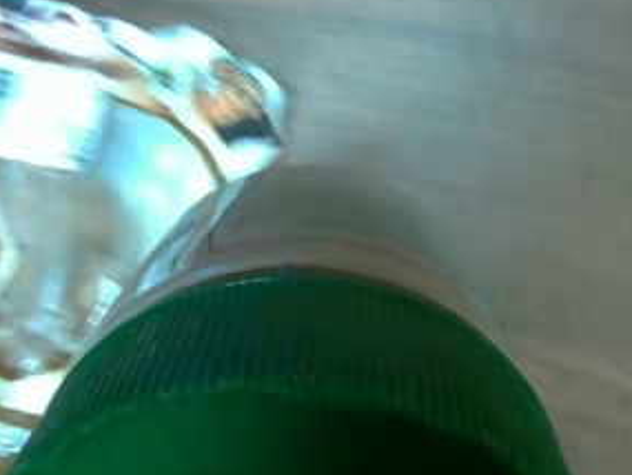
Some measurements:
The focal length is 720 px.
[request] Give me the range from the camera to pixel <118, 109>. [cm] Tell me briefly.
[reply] The camera sees pixel <118, 109> at a depth of 28.4 centimetres.
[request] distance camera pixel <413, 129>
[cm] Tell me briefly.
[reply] In this image, the depth of pixel <413, 129> is roughly 30.9 centimetres.
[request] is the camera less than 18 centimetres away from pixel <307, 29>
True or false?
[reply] False
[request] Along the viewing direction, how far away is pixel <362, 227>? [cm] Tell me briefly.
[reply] From the viewpoint of this photo, pixel <362, 227> is 31.4 centimetres away.
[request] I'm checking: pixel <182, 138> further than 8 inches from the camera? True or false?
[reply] True
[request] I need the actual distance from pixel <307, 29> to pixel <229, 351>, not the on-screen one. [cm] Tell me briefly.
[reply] From pixel <307, 29> to pixel <229, 351> it is 26.2 centimetres.
